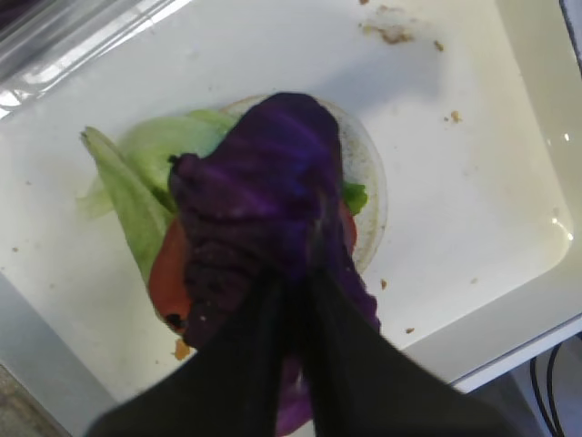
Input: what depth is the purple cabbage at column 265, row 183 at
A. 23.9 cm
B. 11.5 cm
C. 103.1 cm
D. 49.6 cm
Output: B
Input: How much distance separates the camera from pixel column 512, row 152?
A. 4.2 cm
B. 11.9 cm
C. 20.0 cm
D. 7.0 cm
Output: C
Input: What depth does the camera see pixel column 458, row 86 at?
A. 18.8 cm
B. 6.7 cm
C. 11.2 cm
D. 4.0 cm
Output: A
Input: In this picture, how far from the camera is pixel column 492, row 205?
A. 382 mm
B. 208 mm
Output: B
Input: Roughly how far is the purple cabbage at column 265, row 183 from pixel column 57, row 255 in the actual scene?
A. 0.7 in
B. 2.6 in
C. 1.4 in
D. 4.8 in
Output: D
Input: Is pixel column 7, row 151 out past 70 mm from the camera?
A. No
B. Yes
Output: B
